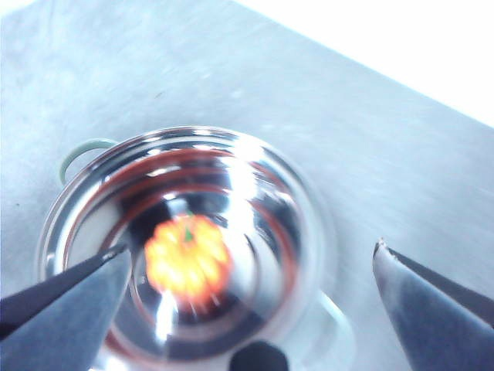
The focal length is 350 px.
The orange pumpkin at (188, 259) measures 8.0 cm across.
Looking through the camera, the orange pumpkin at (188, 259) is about 30.6 cm away.
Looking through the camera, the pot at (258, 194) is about 35.6 cm away.
